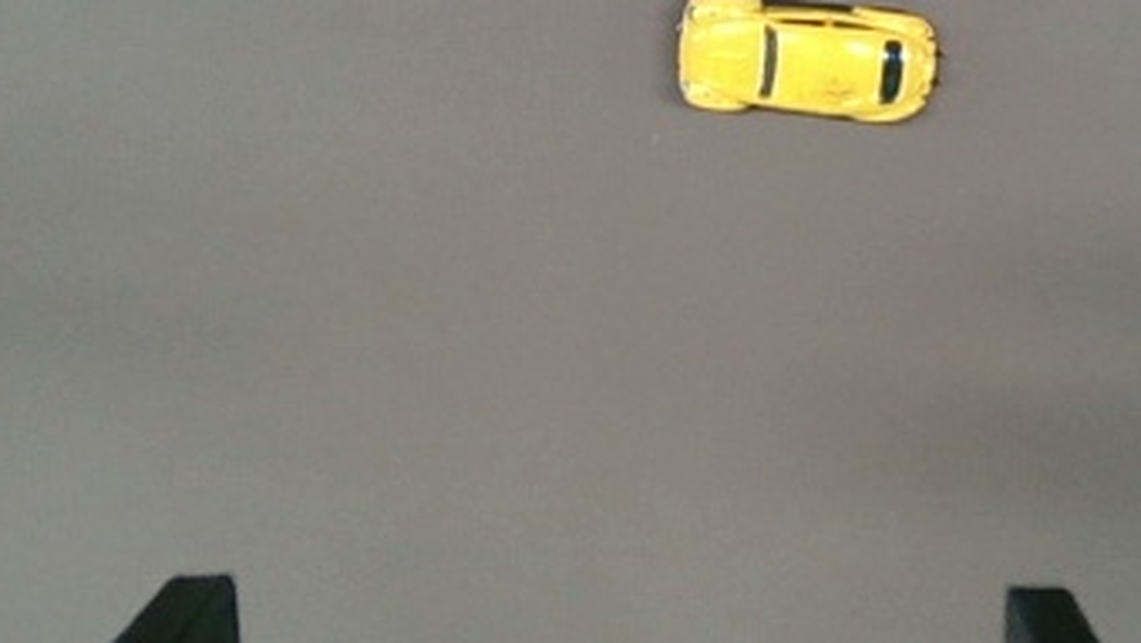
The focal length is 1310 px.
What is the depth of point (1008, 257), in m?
0.571
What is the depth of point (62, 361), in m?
0.602
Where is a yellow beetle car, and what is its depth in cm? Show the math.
Pixel: (863, 65)
Endpoints: (682, 49), (937, 67)
Size in the image = sqrt((937 - 682)^2 + (67 - 49)^2) = 256 px
True size: about 10.4 cm
Distance from the camera = focal length * true size / size in the image = 1310 * 10.4 / 256 = 53.2 cm
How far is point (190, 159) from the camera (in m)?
0.579
